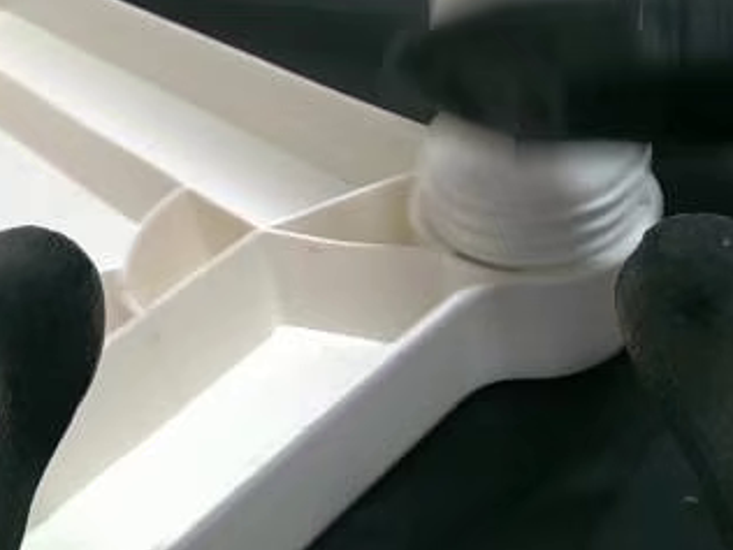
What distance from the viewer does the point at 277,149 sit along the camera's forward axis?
27.6cm

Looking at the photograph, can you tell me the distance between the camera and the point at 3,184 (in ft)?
0.979

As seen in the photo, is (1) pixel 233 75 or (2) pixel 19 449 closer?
(2) pixel 19 449

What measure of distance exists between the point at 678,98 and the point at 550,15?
0.024 metres

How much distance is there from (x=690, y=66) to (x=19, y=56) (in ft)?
0.930

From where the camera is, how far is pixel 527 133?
16.5cm

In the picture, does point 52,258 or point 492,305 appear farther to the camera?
point 492,305

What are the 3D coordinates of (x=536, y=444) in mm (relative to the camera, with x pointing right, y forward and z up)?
(36, 207, -36)

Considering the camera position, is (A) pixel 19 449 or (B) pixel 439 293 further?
(B) pixel 439 293

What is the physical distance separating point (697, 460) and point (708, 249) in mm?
20

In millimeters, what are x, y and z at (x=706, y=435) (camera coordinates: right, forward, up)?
(30, 89, -14)

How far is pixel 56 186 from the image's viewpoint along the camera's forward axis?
29.2cm

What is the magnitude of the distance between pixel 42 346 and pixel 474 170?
11.9 centimetres

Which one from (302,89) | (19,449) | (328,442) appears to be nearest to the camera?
(19,449)

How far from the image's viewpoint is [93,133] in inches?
10.95

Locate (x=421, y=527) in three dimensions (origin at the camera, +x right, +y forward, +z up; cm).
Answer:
(1.1, 19.7, -5.1)

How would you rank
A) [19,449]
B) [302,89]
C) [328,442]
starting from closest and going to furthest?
[19,449] → [328,442] → [302,89]

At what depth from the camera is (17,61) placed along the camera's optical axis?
0.352m

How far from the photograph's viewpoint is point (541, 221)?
18.7 centimetres

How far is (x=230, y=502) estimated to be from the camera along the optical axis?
167 millimetres

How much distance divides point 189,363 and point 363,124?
0.251ft

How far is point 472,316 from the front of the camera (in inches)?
7.80
